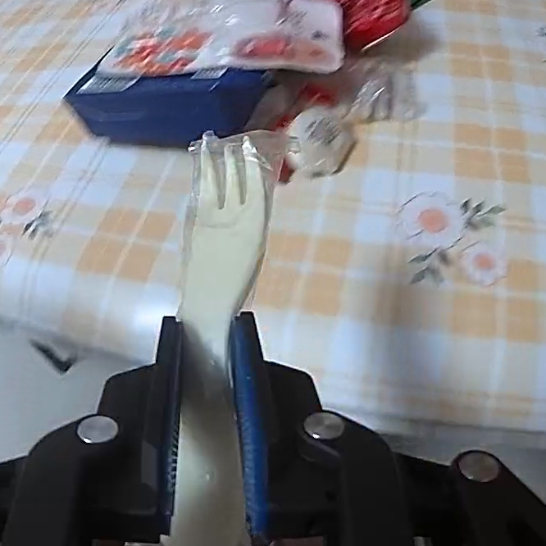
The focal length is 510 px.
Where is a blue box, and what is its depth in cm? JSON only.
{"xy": [170, 110], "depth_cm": 30.8}
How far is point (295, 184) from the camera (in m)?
0.303
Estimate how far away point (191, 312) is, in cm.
12.1
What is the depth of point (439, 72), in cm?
34.2
